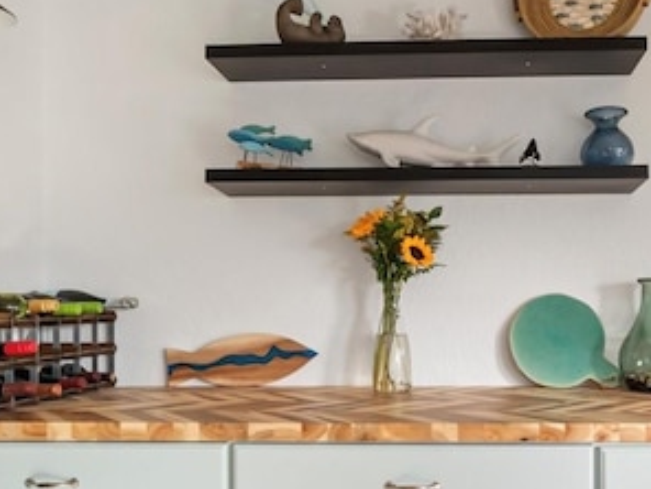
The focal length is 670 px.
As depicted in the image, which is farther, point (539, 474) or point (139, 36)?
point (139, 36)

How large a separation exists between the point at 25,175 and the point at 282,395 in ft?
3.40

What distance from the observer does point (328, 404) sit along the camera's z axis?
1.75 m

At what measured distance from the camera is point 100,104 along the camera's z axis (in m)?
2.31

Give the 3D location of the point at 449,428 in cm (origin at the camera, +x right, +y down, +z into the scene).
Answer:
(27, 40, 141)

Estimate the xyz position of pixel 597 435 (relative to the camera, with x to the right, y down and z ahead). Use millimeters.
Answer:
(582, 409, 1344)

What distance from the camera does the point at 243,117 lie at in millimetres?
2218

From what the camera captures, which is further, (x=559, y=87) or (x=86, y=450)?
(x=559, y=87)

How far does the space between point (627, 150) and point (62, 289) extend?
178cm

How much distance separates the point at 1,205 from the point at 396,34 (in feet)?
4.12

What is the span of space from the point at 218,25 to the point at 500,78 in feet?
2.92

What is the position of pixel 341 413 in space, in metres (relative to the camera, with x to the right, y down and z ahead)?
(0.04, 0.40, 1.60)

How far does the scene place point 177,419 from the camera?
5.15 ft

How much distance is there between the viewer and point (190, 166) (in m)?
2.24

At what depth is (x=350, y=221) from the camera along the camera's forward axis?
83.7 inches

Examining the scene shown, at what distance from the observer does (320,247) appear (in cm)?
214

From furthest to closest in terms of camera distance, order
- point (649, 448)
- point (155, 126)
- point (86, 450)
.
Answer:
1. point (155, 126)
2. point (86, 450)
3. point (649, 448)

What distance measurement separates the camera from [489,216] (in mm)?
2033

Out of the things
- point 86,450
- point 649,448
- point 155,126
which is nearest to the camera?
point 649,448

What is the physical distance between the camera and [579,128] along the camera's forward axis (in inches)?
78.5

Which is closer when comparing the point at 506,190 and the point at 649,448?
the point at 649,448

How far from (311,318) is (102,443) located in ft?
2.42

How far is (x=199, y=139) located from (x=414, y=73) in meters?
0.70
